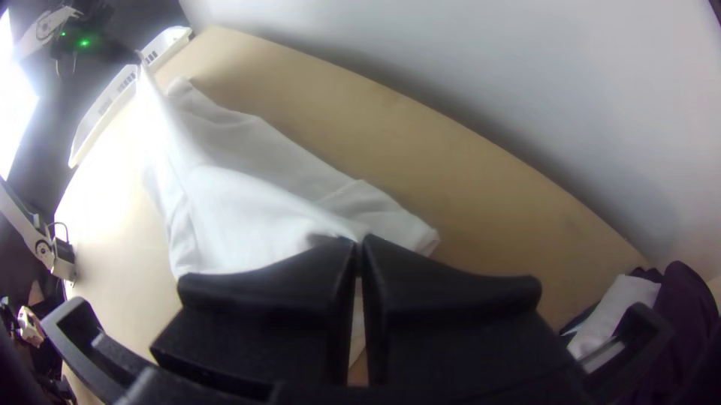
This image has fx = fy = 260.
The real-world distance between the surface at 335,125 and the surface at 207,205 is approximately 0.185 meters.
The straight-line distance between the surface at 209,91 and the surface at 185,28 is 0.418 meters.
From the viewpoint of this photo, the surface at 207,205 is 0.216 meters away.
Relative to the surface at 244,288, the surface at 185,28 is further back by 0.513 meters.
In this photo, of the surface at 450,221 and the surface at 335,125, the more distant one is the surface at 335,125.
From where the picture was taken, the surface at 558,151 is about 0.339 meters away.
